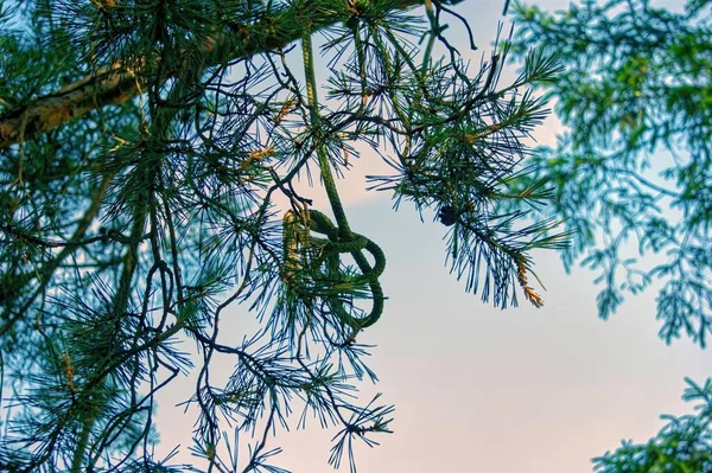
> Tell me how far into the scene the hanging rope near (335, 242) sits, measured from the camera. Report lengths in feet. Digits only.
7
